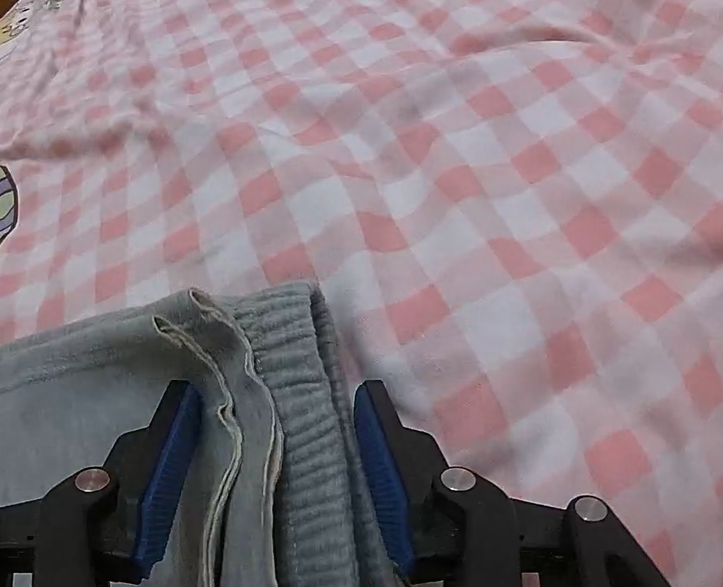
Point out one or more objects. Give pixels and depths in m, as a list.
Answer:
- ribbed waistband (317,446): 0.099 m
- pink checked bedspread (503,148): 0.166 m

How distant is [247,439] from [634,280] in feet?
0.40

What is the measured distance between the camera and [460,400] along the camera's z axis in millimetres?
112

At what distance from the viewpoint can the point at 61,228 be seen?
20.6 cm

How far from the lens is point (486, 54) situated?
19.6 centimetres

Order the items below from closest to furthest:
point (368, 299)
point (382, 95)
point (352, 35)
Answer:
point (368, 299)
point (382, 95)
point (352, 35)

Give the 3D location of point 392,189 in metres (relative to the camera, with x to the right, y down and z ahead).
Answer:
(0.012, -0.037, 0.161)

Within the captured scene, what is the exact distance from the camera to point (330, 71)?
22.0cm

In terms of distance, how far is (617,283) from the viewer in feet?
0.43

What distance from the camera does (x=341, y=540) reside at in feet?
0.29

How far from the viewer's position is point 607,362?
119 mm

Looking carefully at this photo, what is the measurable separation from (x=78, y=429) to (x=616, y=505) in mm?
154

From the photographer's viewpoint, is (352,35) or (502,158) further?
(352,35)

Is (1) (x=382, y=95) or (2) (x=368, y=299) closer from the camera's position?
(2) (x=368, y=299)

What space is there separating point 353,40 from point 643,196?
0.588ft

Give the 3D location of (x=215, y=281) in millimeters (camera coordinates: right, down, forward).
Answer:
(-51, -4, 155)

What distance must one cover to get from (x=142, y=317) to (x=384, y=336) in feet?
0.22

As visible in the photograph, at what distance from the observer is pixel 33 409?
4.67 inches
